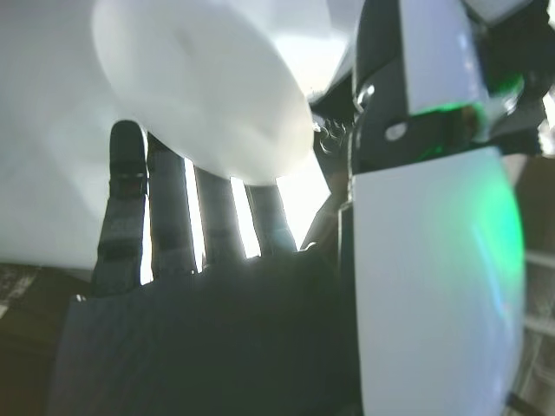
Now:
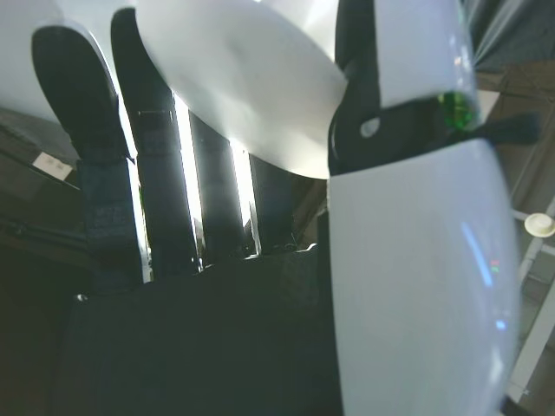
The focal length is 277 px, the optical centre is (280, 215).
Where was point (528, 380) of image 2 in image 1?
out of view
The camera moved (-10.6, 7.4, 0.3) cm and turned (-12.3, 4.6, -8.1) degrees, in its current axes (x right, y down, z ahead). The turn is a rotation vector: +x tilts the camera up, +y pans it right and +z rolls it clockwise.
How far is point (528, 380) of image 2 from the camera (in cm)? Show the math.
Same point in image 1: out of view, so can't triangulate
Estimated depth ≈ 217.6 cm
